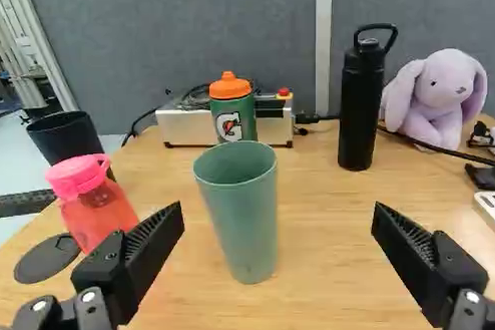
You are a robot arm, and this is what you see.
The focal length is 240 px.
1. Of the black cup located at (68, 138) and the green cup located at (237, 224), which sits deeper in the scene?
black cup
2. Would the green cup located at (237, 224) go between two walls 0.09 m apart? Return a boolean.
true
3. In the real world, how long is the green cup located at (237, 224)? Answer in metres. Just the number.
0.173
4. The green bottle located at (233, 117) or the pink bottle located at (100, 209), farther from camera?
green bottle
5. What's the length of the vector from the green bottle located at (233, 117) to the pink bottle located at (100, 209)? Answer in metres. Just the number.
0.212
